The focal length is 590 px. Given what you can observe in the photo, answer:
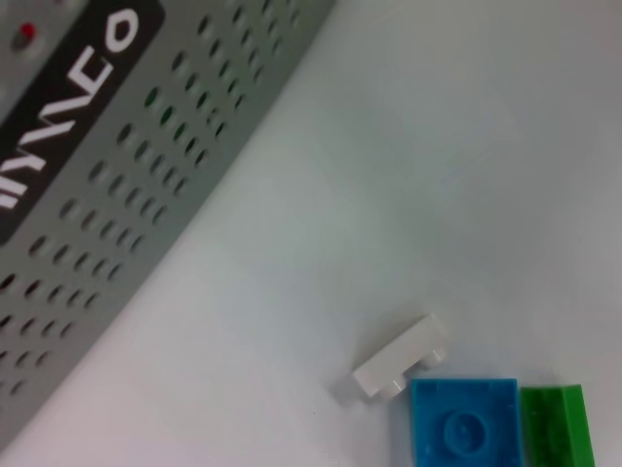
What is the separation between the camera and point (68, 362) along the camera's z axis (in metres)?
0.183

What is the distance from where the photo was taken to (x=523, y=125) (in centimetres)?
20.5

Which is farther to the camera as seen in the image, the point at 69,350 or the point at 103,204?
the point at 69,350

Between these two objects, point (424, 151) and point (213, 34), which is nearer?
point (213, 34)

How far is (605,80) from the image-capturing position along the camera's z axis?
0.205m

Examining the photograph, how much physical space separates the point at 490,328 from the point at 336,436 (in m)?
0.061

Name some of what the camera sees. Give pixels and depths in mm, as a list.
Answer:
- green block (554,424): 178 mm
- thin white block (398,359): 184 mm
- blue block (466,424): 184 mm

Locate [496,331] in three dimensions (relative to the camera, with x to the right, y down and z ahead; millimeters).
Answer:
(63, 31, 195)

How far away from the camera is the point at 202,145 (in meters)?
0.169

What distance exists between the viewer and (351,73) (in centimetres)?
21.3

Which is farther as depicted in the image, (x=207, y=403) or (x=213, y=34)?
(x=207, y=403)

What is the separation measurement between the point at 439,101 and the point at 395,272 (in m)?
0.063

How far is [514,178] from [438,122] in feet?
0.106

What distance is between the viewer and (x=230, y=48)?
0.151m

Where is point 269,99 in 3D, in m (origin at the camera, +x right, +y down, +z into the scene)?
(-0.012, -0.046, 0.198)

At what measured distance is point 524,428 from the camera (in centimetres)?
18.3

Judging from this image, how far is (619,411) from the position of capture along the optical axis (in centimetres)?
18.8

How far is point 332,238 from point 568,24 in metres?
0.111
